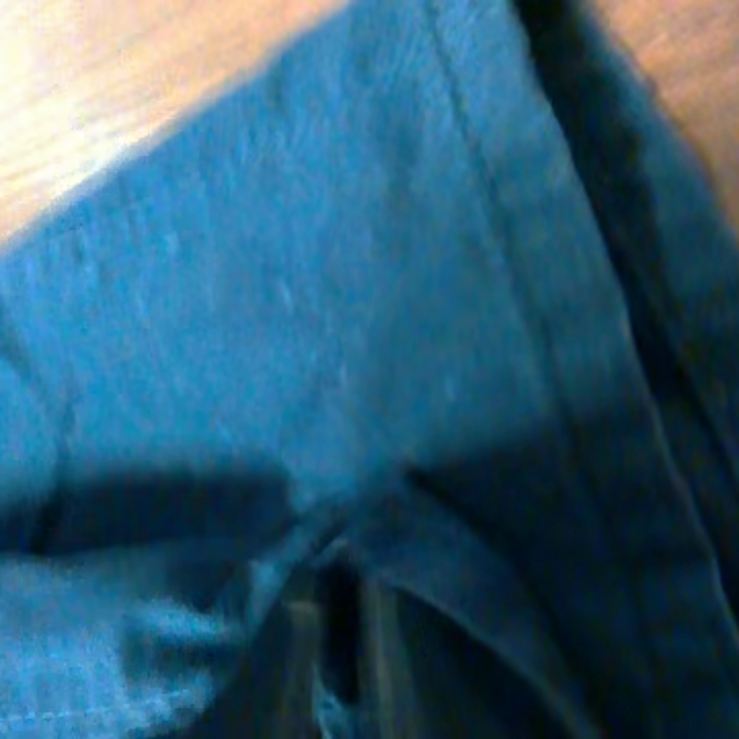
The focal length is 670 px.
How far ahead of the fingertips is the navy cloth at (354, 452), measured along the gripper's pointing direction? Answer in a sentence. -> Along where the gripper points, the separation between its tips and the navy cloth at (354, 452) is 0.020 m.
